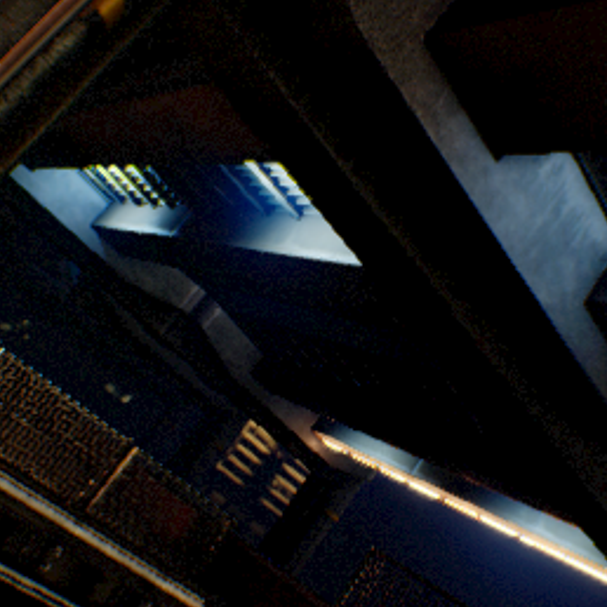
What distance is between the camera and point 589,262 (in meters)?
12.7

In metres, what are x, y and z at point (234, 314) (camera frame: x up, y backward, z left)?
(-0.64, -38.95, 3.48)

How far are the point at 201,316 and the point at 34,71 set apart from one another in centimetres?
3004

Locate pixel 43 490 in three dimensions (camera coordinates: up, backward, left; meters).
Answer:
(-2.71, -10.89, 3.71)

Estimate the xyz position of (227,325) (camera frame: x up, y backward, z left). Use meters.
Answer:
(-1.24, -38.72, 3.82)

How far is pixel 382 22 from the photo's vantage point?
968cm

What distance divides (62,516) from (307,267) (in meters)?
11.0

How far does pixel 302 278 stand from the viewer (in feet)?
71.0

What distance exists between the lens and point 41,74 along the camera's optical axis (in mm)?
8185

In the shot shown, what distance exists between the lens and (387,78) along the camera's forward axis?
9.89 metres

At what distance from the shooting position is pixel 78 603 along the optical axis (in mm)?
13517

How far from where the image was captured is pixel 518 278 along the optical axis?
1185cm

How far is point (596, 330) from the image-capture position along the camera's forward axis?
1305 cm

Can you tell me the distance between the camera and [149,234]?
95.0ft

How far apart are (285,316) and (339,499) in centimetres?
1587
